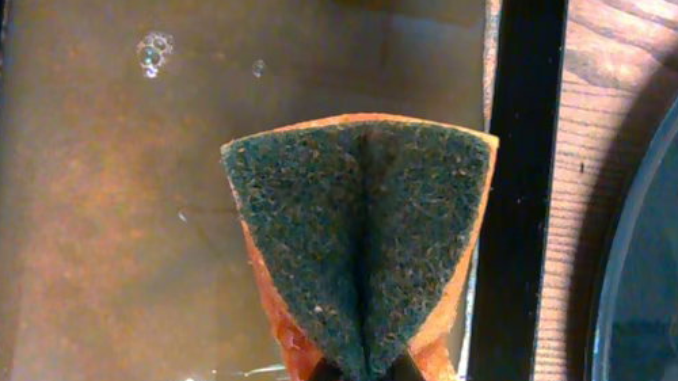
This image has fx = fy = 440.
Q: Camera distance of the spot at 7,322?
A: Approximately 14.9 cm.
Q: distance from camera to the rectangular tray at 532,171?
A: Approximately 14.0 cm.
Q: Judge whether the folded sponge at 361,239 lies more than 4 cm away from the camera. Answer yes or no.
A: Yes.
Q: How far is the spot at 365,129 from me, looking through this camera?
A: Approximately 9.3 cm.
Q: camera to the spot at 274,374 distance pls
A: Approximately 15.9 cm.
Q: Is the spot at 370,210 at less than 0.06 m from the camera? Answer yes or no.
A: No.
